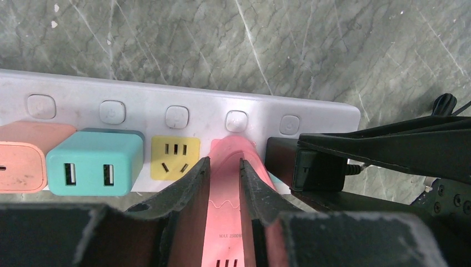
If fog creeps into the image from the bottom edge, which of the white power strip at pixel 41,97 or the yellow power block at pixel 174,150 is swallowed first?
The yellow power block.

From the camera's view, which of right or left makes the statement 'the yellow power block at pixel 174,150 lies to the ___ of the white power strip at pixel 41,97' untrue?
Left.

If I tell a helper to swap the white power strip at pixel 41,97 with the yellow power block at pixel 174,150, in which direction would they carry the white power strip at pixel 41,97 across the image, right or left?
Right.

